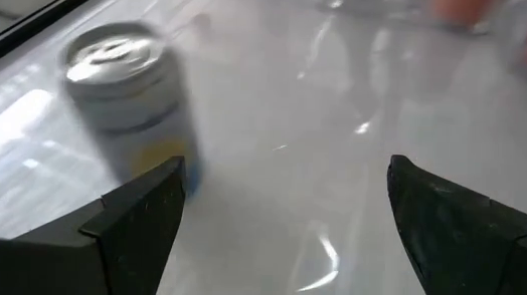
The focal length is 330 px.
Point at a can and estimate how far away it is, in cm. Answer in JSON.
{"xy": [121, 68], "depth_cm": 16.5}
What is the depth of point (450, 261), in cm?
7.5
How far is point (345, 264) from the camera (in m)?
0.220
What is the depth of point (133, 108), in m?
0.166
